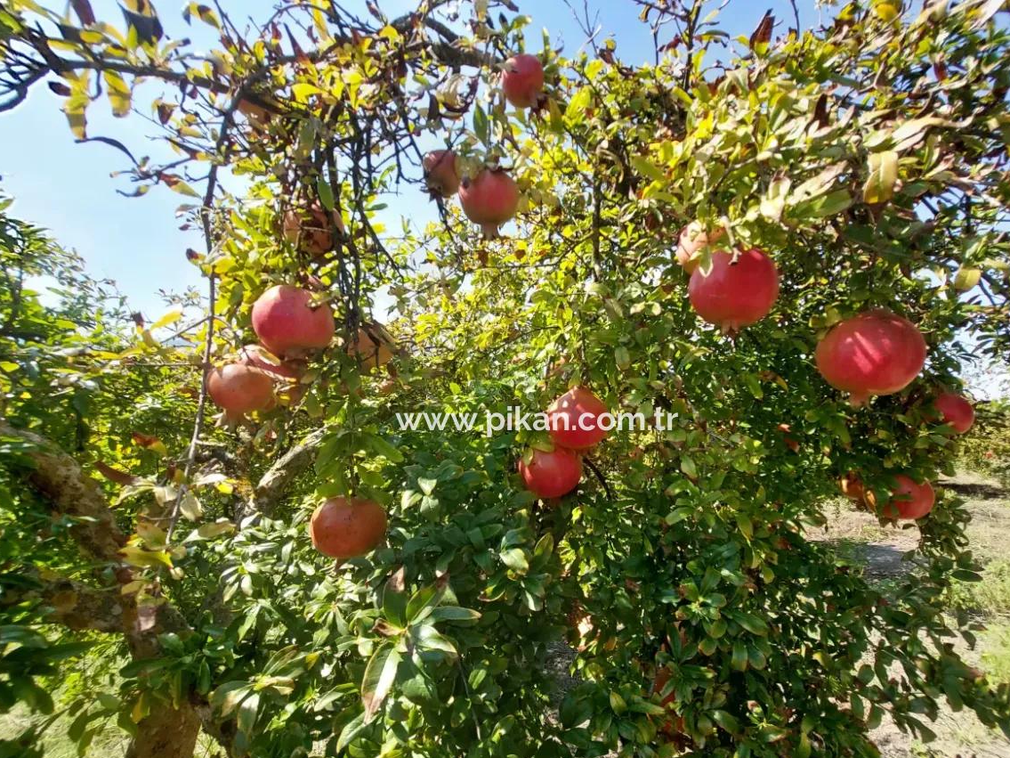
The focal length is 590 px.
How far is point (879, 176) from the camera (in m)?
0.399
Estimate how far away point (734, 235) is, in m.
0.450
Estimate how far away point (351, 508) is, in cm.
54.6
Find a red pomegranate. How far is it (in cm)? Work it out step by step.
Position in the image: (870, 354)
Edges: (818, 366), (925, 343)
Size in pixels = sqrt((925 - 818)^2 + (366 - 343)^2) = 109 px
Actual size: about 9.3 cm
Depth = focal length * actual size / size in pixels = 590 * 9.3 / 109 = 50.3 cm
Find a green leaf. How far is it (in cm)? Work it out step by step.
Position in the image: (379, 678)
Edges: (366, 721), (390, 645)
Size in pixels = sqrt((390 - 366)^2 + (721 - 645)^2) = 80 px
Actual size: about 5.6 cm
Depth = focal length * actual size / size in pixels = 590 * 5.6 / 80 = 41.3 cm
